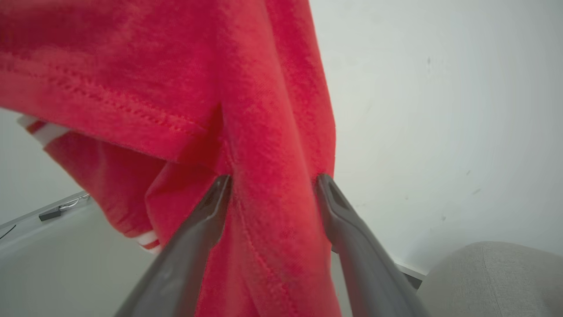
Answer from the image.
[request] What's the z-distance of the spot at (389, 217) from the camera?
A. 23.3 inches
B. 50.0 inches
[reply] A
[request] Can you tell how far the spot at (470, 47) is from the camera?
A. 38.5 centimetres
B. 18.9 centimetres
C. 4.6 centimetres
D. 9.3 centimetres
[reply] A
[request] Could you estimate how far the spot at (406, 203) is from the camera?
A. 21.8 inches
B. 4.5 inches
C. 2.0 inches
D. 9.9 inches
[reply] A
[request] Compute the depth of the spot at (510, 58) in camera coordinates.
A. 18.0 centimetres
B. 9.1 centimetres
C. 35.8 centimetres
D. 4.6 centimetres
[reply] C
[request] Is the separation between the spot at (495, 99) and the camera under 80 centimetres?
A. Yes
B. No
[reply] A
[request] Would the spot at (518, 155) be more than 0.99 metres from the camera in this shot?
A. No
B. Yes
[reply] A
